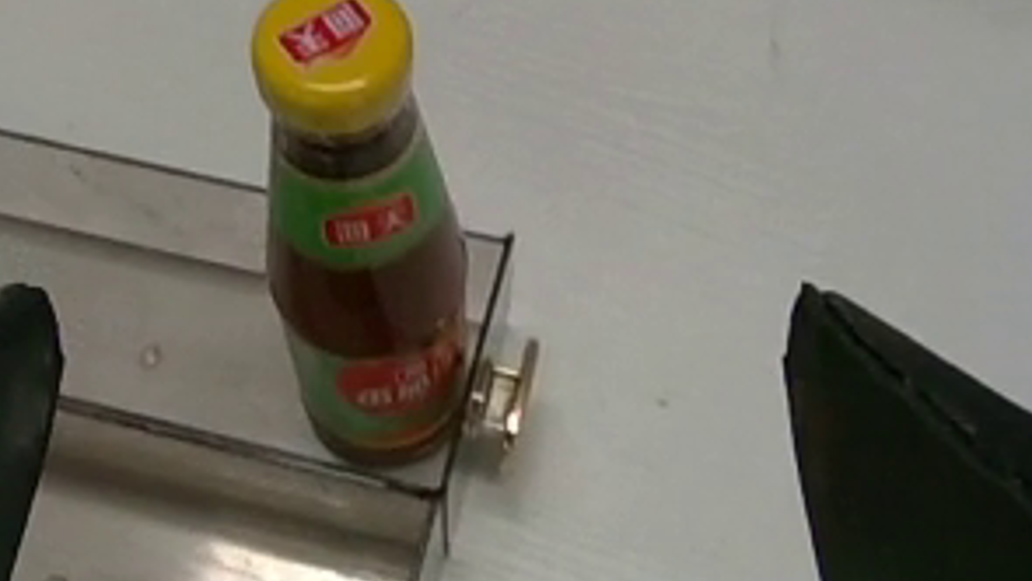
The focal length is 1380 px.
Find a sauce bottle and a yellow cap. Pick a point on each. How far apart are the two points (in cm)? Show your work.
Sauce bottle: pixel (362, 229), depth ≈ 31.1 cm
Yellow cap: pixel (330, 43), depth ≈ 27.7 cm
Difference across the image ≈ 3.9 cm
Depth difference = 31.1 − 27.7 = 3.4 cm
Straight-line distance = √(difference across the image² + depth difference²) = √(3.9² + 3.4²) = 5.2 cm
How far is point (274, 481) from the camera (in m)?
0.42
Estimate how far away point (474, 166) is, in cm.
48.3
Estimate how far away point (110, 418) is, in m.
0.42
